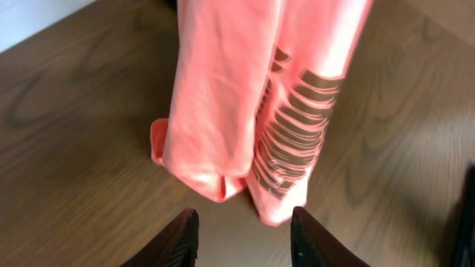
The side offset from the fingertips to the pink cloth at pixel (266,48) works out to 0.018 m to the right.
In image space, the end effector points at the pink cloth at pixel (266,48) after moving up.
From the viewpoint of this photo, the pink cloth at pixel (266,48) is 0.155 m away.
